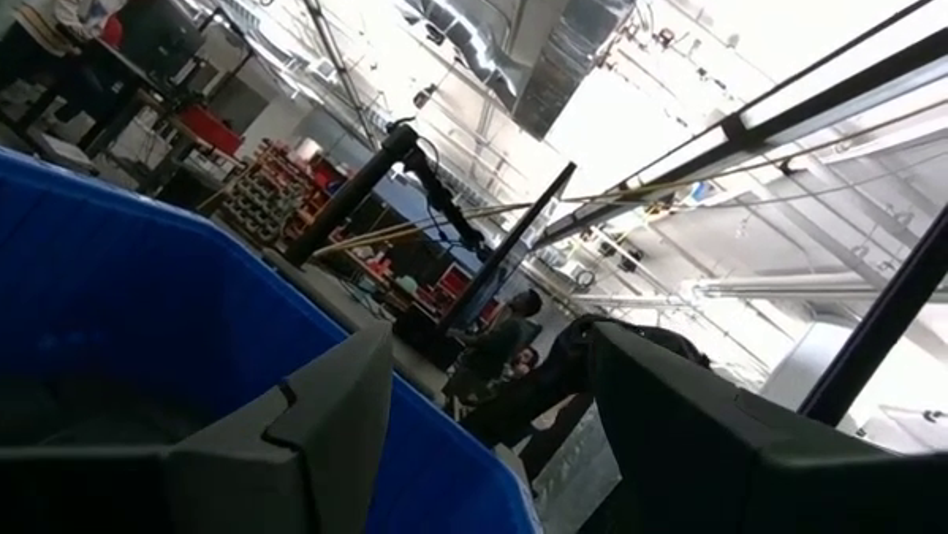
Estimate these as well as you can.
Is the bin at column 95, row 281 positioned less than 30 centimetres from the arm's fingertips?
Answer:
No.
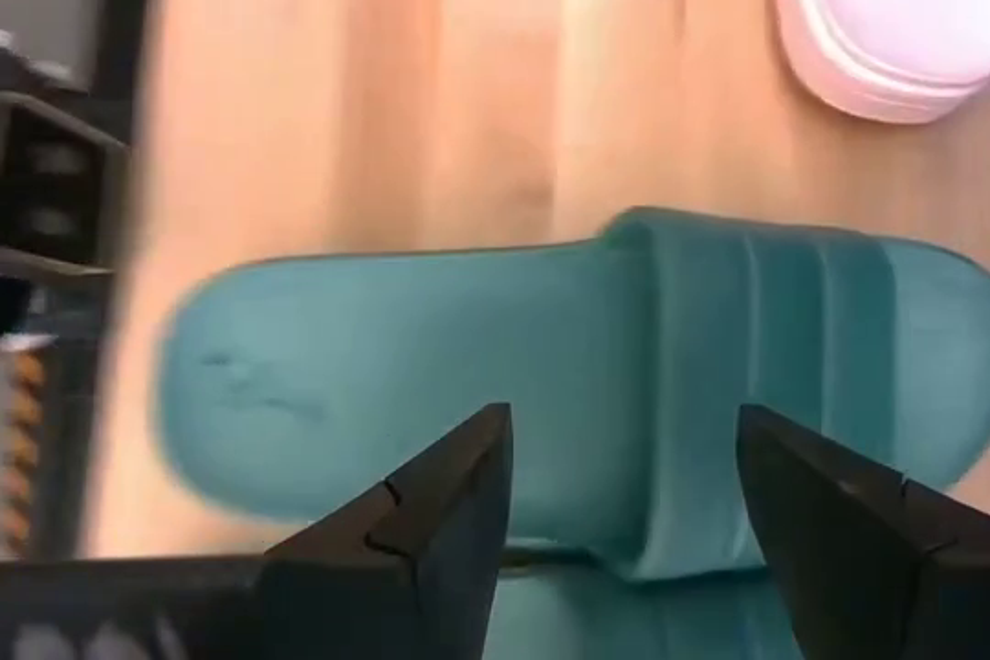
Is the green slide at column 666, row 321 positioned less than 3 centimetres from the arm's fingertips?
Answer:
No.
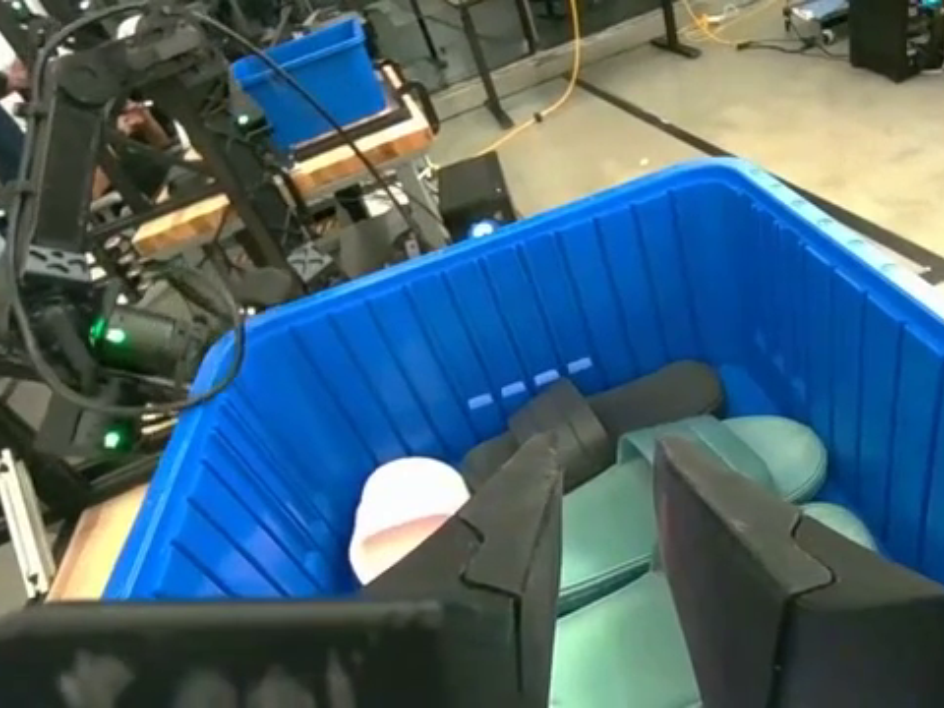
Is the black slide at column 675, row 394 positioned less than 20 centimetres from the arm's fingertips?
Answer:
No.
